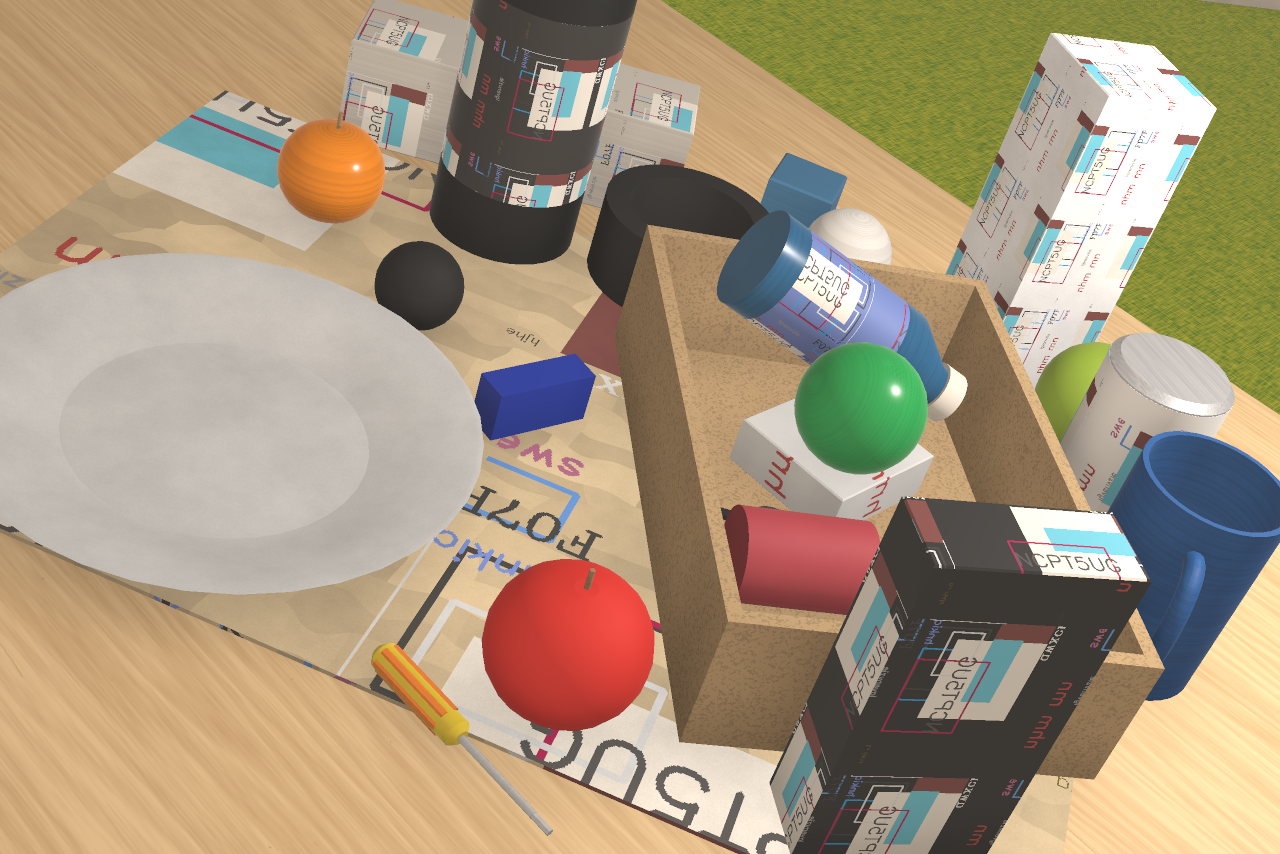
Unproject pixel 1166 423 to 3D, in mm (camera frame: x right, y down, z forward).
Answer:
(258, -2, 826)

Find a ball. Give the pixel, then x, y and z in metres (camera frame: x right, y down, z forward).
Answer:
(420, 284), at (-0.115, -0.075, 0.882)

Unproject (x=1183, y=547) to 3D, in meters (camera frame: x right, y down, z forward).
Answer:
(0.250, 0.055, 0.774)

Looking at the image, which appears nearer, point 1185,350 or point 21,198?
point 1185,350

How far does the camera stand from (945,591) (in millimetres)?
606

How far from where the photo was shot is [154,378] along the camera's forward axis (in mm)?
821

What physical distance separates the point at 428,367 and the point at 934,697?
0.336 m

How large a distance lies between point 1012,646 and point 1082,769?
169 millimetres

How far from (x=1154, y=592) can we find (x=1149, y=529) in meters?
0.032

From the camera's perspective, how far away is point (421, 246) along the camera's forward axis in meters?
0.892

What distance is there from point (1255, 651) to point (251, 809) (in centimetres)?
53.1

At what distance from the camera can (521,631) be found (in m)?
0.680

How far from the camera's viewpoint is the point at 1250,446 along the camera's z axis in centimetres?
104.8

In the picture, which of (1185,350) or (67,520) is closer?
(67,520)

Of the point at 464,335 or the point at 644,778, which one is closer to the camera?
the point at 644,778

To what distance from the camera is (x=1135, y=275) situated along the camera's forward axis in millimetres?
2843

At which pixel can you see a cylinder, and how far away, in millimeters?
(799, 558), 780 millimeters

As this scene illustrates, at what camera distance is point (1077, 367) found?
949 millimetres

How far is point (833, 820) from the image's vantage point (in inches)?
26.93
